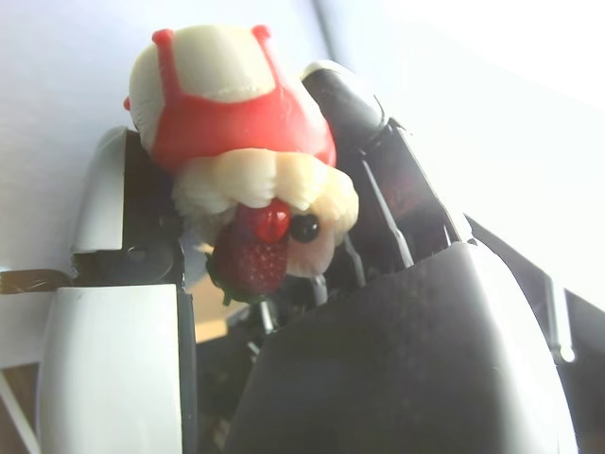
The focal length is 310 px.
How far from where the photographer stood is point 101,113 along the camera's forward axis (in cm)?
27.4

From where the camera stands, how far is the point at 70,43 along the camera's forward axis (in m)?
0.224

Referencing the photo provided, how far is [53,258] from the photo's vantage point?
34.0 cm

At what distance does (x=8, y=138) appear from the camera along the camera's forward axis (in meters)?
0.235

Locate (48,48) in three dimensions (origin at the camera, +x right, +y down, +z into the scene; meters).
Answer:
(-0.197, -0.139, 0.217)

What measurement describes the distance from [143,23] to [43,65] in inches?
3.20

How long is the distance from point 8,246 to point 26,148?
0.111 metres

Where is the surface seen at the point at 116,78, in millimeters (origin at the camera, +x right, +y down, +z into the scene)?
(-177, -139, 263)

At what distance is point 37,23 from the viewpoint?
0.665 feet

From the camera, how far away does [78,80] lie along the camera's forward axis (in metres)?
0.244

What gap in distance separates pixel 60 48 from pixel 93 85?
0.034 m

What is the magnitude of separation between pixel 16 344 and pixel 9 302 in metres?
0.090

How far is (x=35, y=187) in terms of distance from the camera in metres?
0.275

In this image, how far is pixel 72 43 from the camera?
225mm

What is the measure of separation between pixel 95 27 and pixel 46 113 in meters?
0.077

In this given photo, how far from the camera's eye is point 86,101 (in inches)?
10.17

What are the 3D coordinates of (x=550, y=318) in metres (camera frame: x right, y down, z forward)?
(0.350, 0.118, 0.477)
